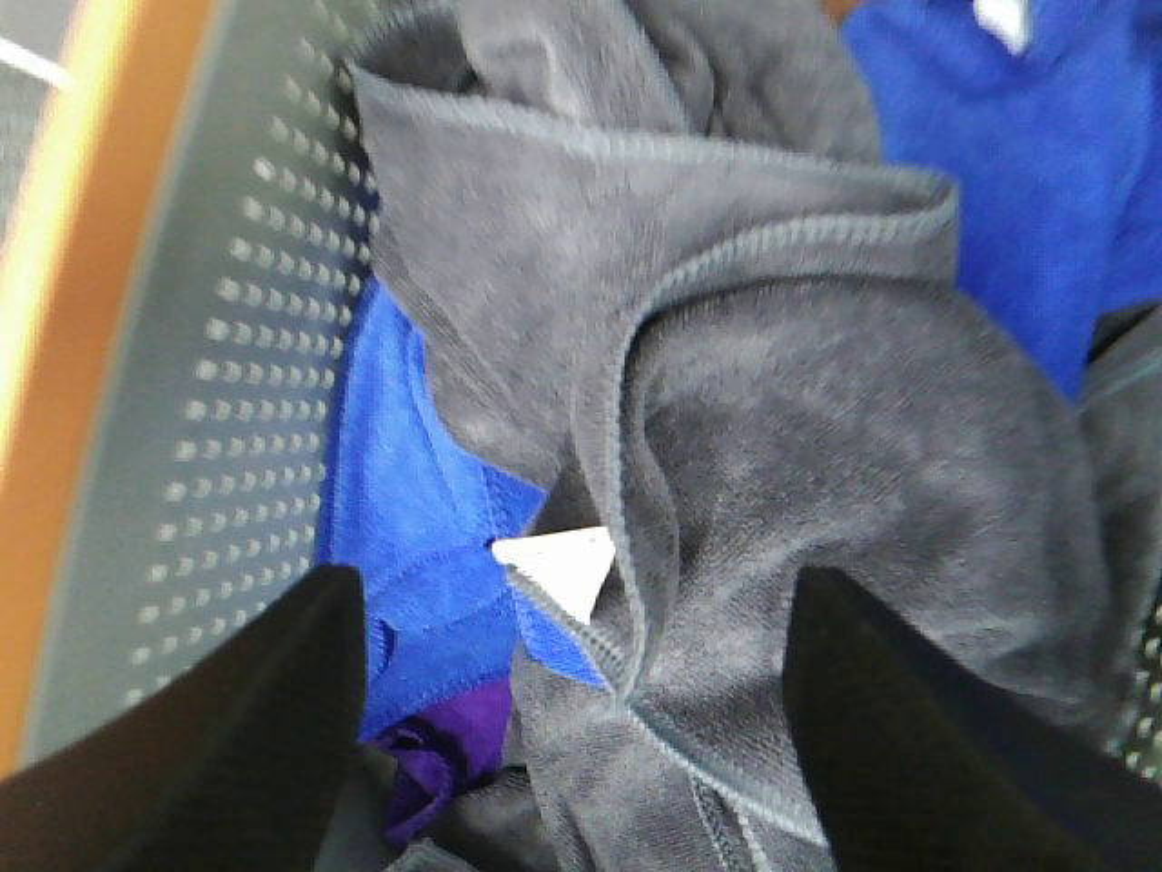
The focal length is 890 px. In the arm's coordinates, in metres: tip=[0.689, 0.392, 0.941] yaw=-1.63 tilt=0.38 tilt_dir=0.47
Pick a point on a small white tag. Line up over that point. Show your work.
Small white tag: at (565, 569)
Where the gripper would land: (622, 558)
Offset right in the image ≈ -0.016 m
Offset up in the image ≈ -0.009 m
Image right, in the arm's axes = (cos(yaw), sin(yaw)) = (cos(-1.63), sin(-1.63)) = (-0.059, -0.998)
Image up, in the arm's axes = (-sin(yaw), cos(yaw)) = (0.998, -0.059)
Move = offset right × image right + offset up × image up = -0.016 × (-0.059, -0.998) + (-0.009) × (0.998, -0.059) = (-0.008, 0.016) m
Target = tip + move = (0.689, 0.392) + (-0.008, 0.016) = (0.681, 0.408) m
Length of the move = √((-0.008)² + 0.016²) = 0.018 m
Lined up before moving (within 0.02 m)? 0.018 < 0.02, so yes
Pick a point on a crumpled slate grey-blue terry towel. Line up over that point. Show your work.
Crumpled slate grey-blue terry towel: at (817, 456)
Where the gripper would land: (622, 558)
Offset right in the image ≈ 0.038 m
Offset up in the image ≈ 0.015 m
Image right, in the arm's axes = (cos(yaw), sin(yaw)) = (cos(-1.63), sin(-1.63)) = (-0.059, -0.998)
Image up, in the arm's axes = (-sin(yaw), cos(yaw)) = (0.998, -0.059)
Move = offset right × image right + offset up × image up = 0.038 × (-0.059, -0.998) + 0.015 × (0.998, -0.059) = (0.013, -0.039) m
Target = tip + move = (0.689, 0.392) + (0.013, -0.039) = (0.702, 0.353) m
Length of the move = √(0.013² + (-0.039)²) = 0.041 m
Lined up before moving (within 0.02 m)? 0.041 ≥ 0.02, so no
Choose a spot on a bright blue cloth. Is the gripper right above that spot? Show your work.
Bright blue cloth: at (409, 527)
Where the gripper would land: (622, 558)
Offset right in the image ≈ -0.088 m
Offset up in the image ≈ -0.019 m (measured parallel to the ground, though from here the point appears above the landing spot)
Image right, in the arm's axes = (cos(yaw), sin(yaw)) = (cos(-1.63), sin(-1.63)) = (-0.059, -0.998)
Image up, in the arm's axes = (-sin(yaw), cos(yaw)) = (0.998, -0.059)
Move = offset right × image right + offset up × image up = -0.088 × (-0.059, -0.998) + (-0.019) × (0.998, -0.059) = (-0.014, 0.089) m
Target = tip + move = (0.689, 0.392) + (-0.014, 0.089) = (0.675, 0.481) m
Length of the move = √((-0.014)² + 0.089²) = 0.090 m
Lined up (within 0.02 m)? 0.090 ≥ 0.02, so no
